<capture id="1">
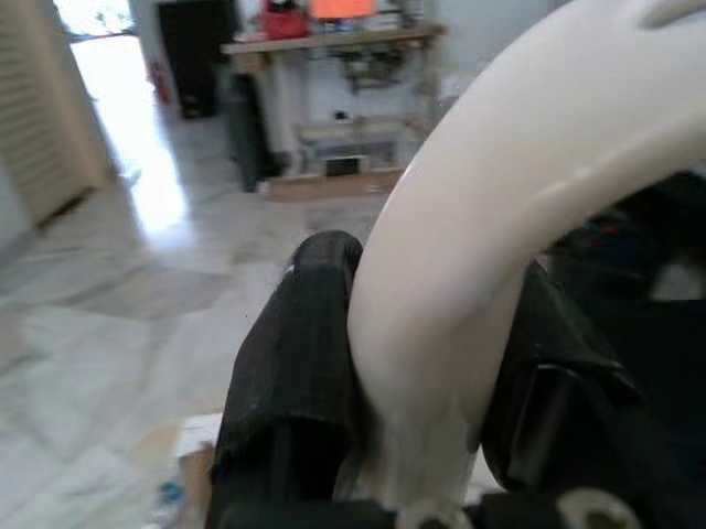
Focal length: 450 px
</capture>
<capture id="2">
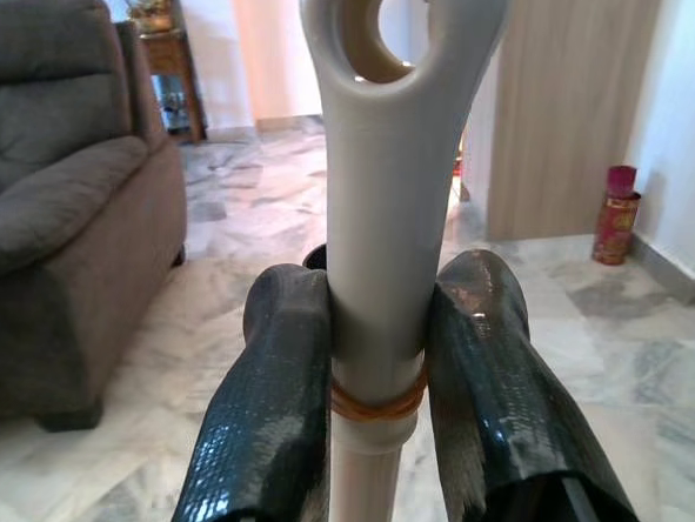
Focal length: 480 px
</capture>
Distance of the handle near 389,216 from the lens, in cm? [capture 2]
7.5 cm.
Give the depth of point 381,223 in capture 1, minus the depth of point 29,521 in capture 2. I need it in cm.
-91.9 cm.
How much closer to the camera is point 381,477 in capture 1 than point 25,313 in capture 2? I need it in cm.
88.0 cm.
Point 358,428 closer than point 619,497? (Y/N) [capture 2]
N.
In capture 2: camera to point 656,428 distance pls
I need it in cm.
102.9 cm.
